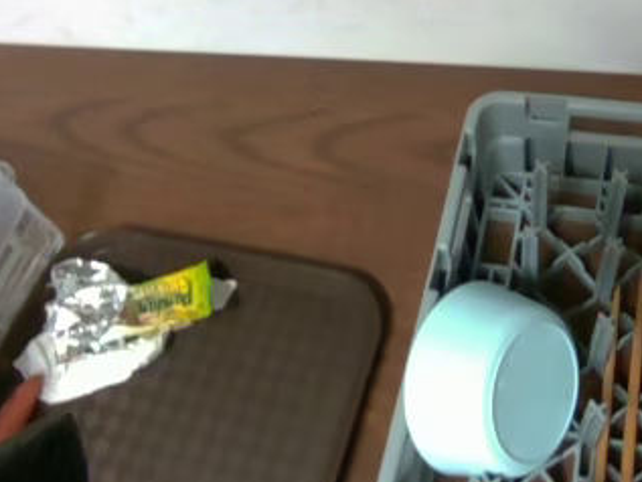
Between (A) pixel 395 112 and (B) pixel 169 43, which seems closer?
(A) pixel 395 112

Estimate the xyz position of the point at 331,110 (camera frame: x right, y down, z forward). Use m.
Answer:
(0.012, -0.125, 0.635)

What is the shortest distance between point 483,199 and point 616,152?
0.108 metres

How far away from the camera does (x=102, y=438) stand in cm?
52.5

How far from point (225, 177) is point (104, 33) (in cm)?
24.3

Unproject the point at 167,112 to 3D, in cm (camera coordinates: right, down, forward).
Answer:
(-15.0, -13.0, 68.9)

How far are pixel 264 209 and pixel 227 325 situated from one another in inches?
4.36

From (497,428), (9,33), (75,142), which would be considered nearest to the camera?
(497,428)

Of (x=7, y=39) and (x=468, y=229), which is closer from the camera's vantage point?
(x=468, y=229)

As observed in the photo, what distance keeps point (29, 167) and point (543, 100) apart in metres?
0.505

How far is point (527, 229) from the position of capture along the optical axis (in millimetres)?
496

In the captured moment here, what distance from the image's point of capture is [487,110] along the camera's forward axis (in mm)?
469

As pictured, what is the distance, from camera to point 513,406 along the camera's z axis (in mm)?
354

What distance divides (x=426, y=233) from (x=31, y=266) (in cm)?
33.1

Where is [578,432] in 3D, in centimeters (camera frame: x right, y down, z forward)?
(16.9, 12.7, 41.5)

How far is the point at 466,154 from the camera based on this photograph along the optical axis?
46.2 centimetres

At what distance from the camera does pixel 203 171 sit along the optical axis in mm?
638

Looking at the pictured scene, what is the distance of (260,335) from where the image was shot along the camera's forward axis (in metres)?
0.533

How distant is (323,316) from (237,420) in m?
0.098

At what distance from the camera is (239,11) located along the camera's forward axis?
0.648m

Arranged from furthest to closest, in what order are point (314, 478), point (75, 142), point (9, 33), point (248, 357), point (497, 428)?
1. point (9, 33)
2. point (75, 142)
3. point (248, 357)
4. point (314, 478)
5. point (497, 428)

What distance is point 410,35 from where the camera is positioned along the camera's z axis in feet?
1.999
